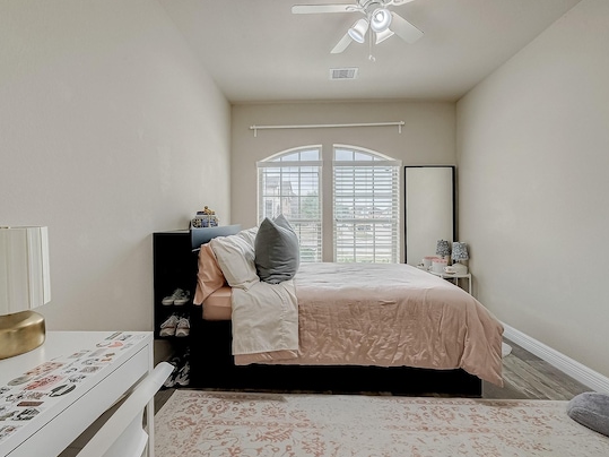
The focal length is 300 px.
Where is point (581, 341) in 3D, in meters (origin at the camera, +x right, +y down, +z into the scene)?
(2.04, 0.83, 2.28)

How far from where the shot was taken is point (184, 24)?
247cm

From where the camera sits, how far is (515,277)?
304cm

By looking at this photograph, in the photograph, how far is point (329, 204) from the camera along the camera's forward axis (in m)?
4.32

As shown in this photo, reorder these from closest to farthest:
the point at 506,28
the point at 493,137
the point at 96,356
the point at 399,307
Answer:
the point at 96,356 → the point at 399,307 → the point at 506,28 → the point at 493,137

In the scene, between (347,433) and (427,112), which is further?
(427,112)

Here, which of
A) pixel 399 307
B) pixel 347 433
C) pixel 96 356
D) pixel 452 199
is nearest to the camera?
pixel 96 356

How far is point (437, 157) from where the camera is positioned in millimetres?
4226

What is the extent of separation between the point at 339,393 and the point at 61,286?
5.69 ft

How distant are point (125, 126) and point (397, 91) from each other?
10.6ft

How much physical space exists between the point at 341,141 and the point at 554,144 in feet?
7.75

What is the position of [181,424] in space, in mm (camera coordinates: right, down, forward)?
(-701, 1114, 1715)

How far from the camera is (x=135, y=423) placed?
2.88ft

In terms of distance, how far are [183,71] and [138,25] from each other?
0.69 m

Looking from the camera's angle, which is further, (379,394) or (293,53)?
(293,53)

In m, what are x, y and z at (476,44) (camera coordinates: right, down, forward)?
(1.61, -1.73, 2.85)

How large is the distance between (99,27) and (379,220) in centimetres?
361

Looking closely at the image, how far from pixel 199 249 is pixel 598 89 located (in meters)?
3.03

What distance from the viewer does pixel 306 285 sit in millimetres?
2202

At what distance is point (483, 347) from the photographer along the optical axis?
191 centimetres

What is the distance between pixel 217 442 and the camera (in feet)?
5.20

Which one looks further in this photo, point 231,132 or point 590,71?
point 231,132

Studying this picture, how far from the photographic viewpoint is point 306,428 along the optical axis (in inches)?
66.9
